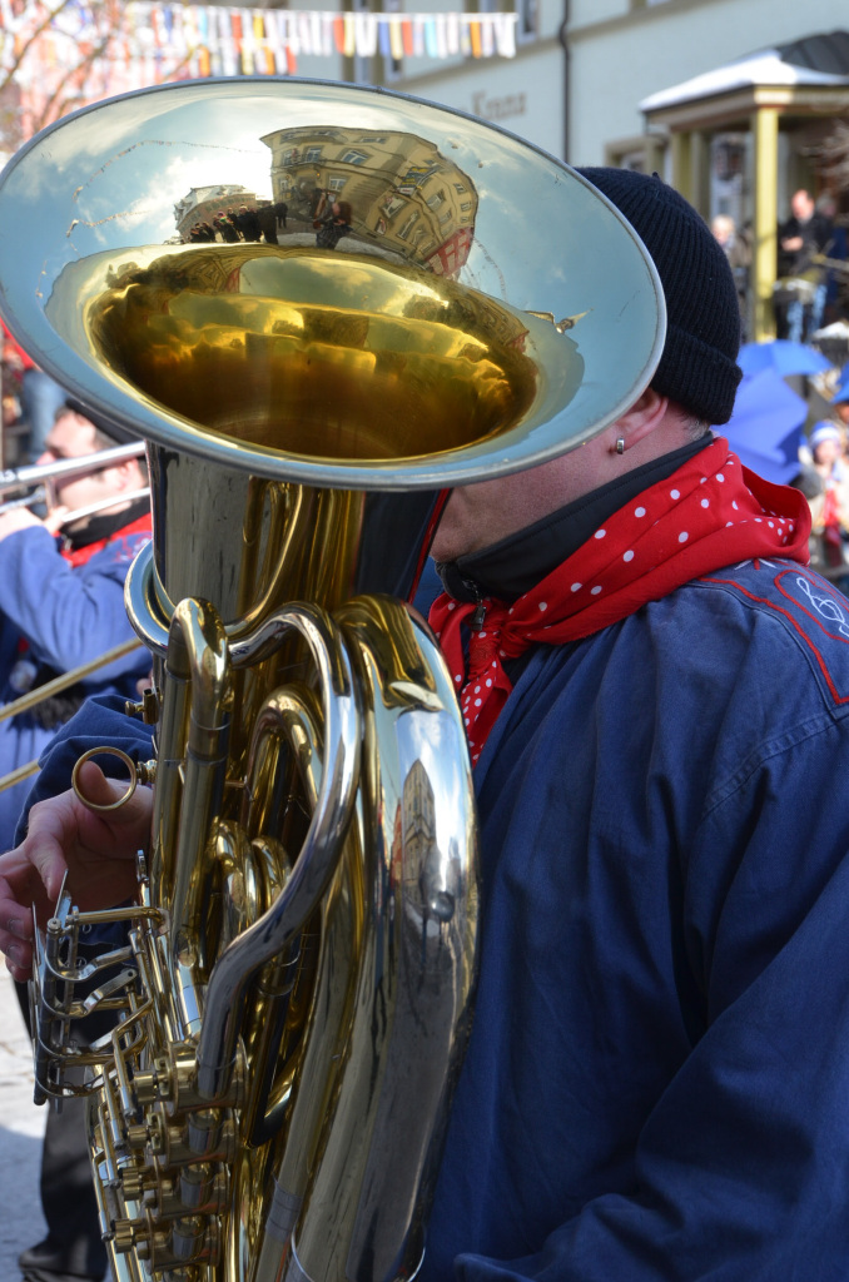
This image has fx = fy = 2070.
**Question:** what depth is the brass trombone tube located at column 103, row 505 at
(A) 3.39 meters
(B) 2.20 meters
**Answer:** A

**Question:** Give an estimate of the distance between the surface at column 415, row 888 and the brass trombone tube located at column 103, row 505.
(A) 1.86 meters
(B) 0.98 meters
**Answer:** A

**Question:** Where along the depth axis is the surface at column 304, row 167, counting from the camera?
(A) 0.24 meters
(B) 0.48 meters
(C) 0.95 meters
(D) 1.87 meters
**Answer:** D

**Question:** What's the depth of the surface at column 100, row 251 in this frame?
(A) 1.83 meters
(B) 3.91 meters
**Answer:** A

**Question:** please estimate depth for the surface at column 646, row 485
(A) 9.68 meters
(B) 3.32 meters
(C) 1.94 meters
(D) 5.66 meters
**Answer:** C

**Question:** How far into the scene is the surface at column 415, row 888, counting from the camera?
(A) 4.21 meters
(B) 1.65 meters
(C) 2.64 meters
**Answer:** B

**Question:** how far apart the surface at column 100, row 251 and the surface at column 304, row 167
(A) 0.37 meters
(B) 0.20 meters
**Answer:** B

